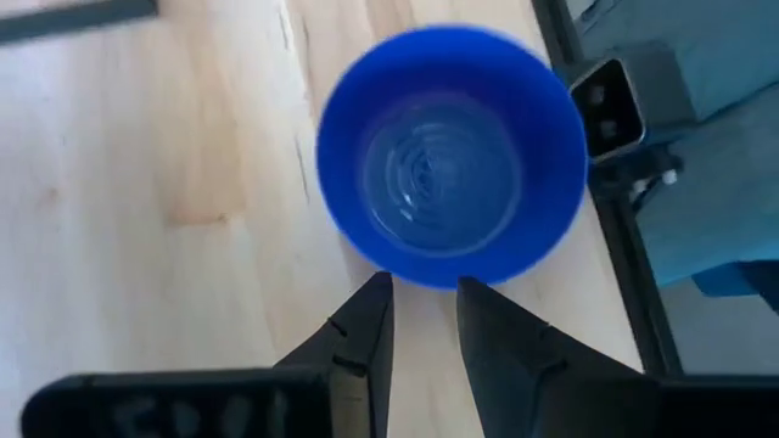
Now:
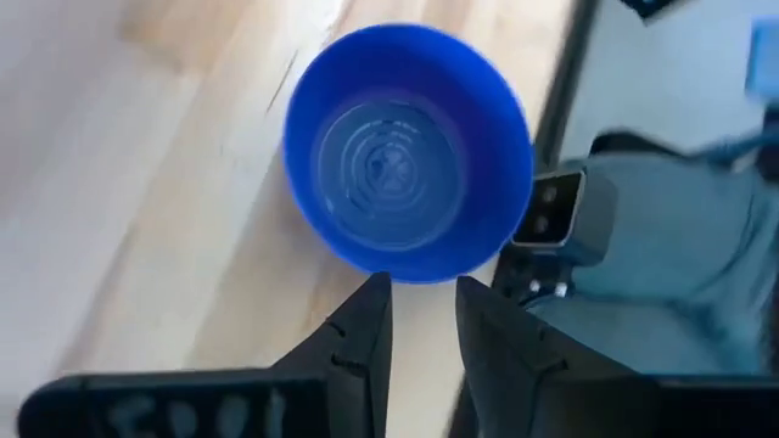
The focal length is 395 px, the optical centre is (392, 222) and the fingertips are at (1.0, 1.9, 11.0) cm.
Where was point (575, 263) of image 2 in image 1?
[667, 143]
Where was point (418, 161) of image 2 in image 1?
[460, 153]
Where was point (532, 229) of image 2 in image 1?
[601, 137]
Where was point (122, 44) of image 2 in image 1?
[174, 233]
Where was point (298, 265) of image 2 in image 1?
[414, 309]
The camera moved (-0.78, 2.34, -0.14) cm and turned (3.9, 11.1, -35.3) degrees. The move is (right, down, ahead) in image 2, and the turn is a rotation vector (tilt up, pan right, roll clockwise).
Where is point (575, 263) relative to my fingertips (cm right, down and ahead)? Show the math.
Same point in image 1: (667, 143)
Lens distortion: small
With the camera's turn undone = (667, 143) rotated by (-3.9, -11.1, 35.3) degrees = (558, 309)
Parallax in y = 309 − 263 = 46 px
Pixels from centre = 309 − 222 = 87 px
Depth = (focal length × move down − pixels from centre × move ahead) ÷ parallax = (395 × 2.34 − 87 × (-0.14)) ÷ 46 = (924.3 − (-12.18)) ÷ 46 = 936.48 ÷ 46 = 20.4 cm
Right of the camera = (x − centre x) × depth ÷ focal length = (575 − 392) × 20.4 ÷ 395 = 9.5 cm
Down from the camera = (y − centre y) × depth ÷ focal length = (263 − 222) × 20.4 ÷ 395 = 2.1 cm
From the fingertips = (right, down, depth) − fingertips = (9.5, 2.1, 20.4) − (1.0, 1.9, 11.0) = (8.5, 0.2, 9.4) cm
Would the fingertips close on that exact spot? no
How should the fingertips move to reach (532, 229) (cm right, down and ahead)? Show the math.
Same point in image 1: (601, 137)
Lens distortion: small
With the camera's turn undone = (601, 137) rotated by (-3.9, -11.1, 35.3) degrees = (517, 272)
Parallax in y = 272 − 229 = 43 px
Pixels from centre = 272 − 222 = 50 px
Depth = (focal length × move down − pixels from centre × move ahead) ÷ parallax = (395 × 2.34 − 50 × (-0.14)) ÷ 43 = (924.3 − (-7)) ÷ 43 = 931.3 ÷ 43 = 21.7 cm
Right of the camera = (x − centre x) × depth ÷ focal length = (532 − 392) × 21.7 ÷ 395 = 7.7 cm
Down from the camera = (y − centre y) × depth ÷ focal length = (229 − 222) × 21.7 ÷ 395 = 0.4 cm
From the fingertips = (right, down, depth) − fingertips = (7.7, 0.4, 21.7) − (1.0, 1.9, 11.0) = (6.7, -1.5, 10.7) cm
Would the fingertips close on that exact spot? no
